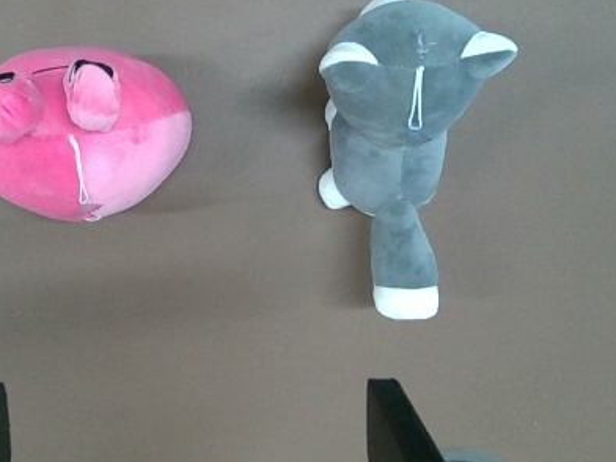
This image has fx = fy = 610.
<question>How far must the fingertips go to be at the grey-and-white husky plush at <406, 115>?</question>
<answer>~333 millimeters</answer>
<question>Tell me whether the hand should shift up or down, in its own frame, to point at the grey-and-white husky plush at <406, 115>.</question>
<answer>up</answer>
